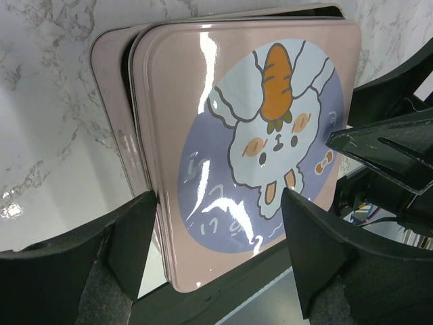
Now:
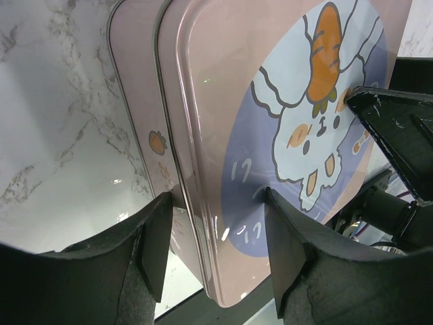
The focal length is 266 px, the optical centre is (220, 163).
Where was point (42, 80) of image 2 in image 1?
[41, 99]
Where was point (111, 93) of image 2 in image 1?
[93, 103]
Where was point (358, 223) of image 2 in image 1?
[369, 207]
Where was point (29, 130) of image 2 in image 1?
[36, 135]
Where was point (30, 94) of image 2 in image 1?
[34, 110]
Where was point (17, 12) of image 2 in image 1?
[20, 55]
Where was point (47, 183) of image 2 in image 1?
[54, 173]
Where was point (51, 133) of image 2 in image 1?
[52, 136]
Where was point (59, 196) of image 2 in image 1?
[64, 183]
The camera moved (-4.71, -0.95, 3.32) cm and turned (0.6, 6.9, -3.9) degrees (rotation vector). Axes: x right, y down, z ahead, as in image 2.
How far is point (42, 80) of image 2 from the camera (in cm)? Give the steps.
Match in image 1: (41, 99)
Lens distortion: small
Without the rotation = (41, 99) rotated by (-0.6, -6.9, 3.9) degrees = (-4, 82)
Parallax in x = -4 − 42 = -46 px
Pixels from centre = -4 − 220 = -224 px
Depth = (focal length × move right − pixels from centre × move ahead) / parallax = (266 × (-4.71) − (-224) × 3.32) / (-46) = (-1252.86 − (-743.68)) / (-46) = -509.18 / (-46) = 11.1 cm
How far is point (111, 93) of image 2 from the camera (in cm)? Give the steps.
Match in image 1: (93, 103)
Lens distortion: small
Without the rotation = (93, 103) rotated by (-0.6, -6.9, 3.9) degrees = (56, 92)
Parallax in x = 56 − 111 = -55 px
Pixels from centre = 56 − 220 = -164 px
Depth = (focal length × move right − pixels from centre × move ahead) / parallax = (266 × (-4.71) − (-164) × 3.32) / (-55) = (-1252.86 − (-544.48)) / (-55) = -708.38 / (-55) = 12.9 cm
